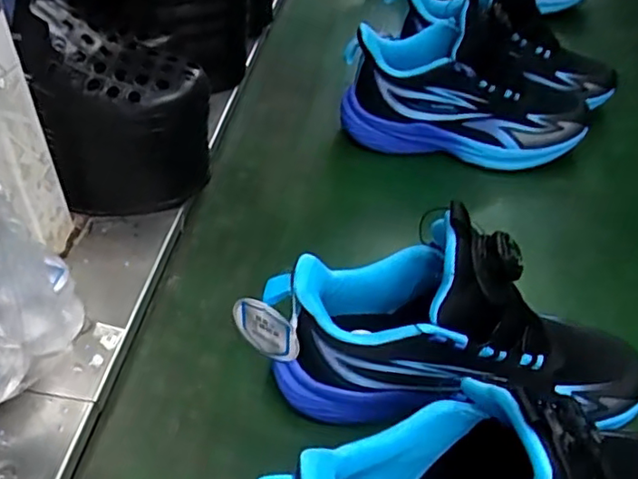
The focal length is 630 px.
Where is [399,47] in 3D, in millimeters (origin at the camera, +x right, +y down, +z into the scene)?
(77, -185, 605)

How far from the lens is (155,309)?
47.4 centimetres

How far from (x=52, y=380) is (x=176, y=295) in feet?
0.363

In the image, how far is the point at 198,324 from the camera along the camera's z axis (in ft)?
1.509

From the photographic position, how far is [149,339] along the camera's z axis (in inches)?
17.70

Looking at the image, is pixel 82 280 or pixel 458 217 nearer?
pixel 458 217

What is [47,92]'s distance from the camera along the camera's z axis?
472 mm

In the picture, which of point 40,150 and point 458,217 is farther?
point 40,150

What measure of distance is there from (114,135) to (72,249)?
0.094 m

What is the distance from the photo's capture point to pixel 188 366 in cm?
43.7

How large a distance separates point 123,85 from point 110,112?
0.023 meters

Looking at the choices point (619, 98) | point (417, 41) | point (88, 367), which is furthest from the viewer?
point (619, 98)

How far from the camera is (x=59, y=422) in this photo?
1.263 ft

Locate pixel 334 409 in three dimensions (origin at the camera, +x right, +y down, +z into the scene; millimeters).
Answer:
(10, 107, 393)

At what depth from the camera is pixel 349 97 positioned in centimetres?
60.9

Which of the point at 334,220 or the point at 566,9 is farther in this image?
the point at 566,9

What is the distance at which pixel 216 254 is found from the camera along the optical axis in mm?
513

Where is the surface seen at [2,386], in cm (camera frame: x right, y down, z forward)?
(-18.6, 8.6, 36.7)

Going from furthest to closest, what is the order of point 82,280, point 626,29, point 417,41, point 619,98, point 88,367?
point 626,29
point 619,98
point 417,41
point 82,280
point 88,367

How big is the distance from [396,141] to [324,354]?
0.298m

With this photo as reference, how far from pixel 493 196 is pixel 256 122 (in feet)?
0.824

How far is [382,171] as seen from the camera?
23.65 inches

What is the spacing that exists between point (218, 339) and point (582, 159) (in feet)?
1.309
